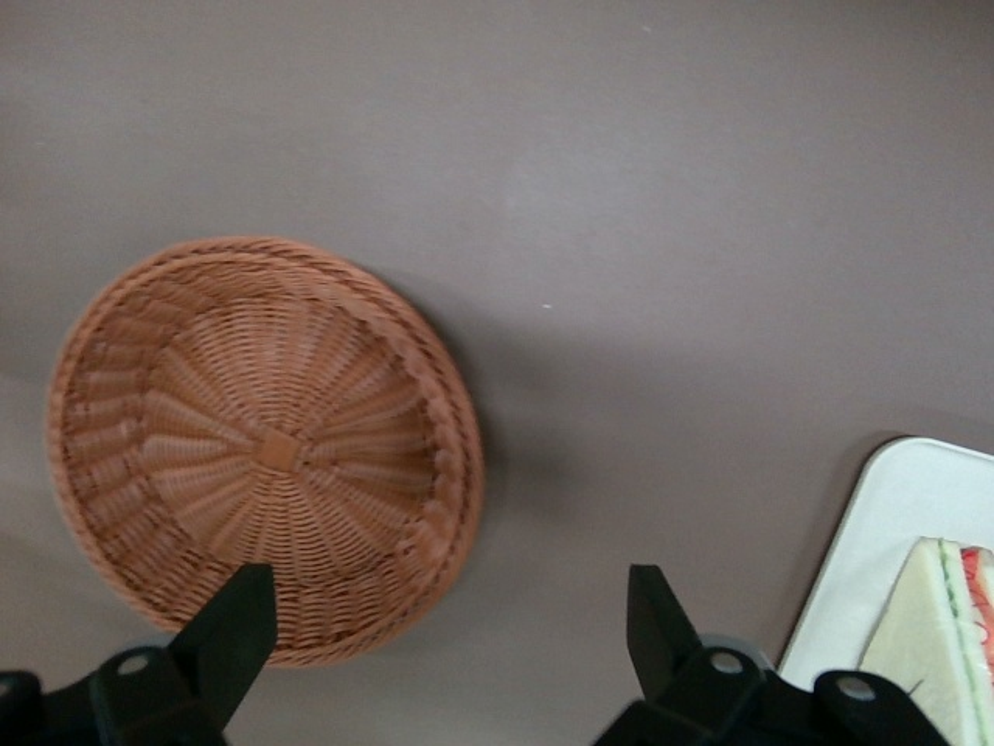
Taken left-right from the claw, the tray seen at [893, 521] is located 11 in to the right.
In the wrist camera image, the vertical offset of the sandwich seen at [940, 631] from the gripper's pointing line is 6 in down.
The gap between the jaw tips and the basket seen at [266, 451] is about 12 in.
Projected onto the approach axis, the distance from the fingertips to the tray seen at [893, 521] comes to 10 in.
Centering the tool tip on the sandwich seen at [940, 631] calls for a sideways translation of 12 in to the right.
Along the gripper's pointing direction, the sandwich seen at [940, 631] lies ahead of the fingertips by 8 in.
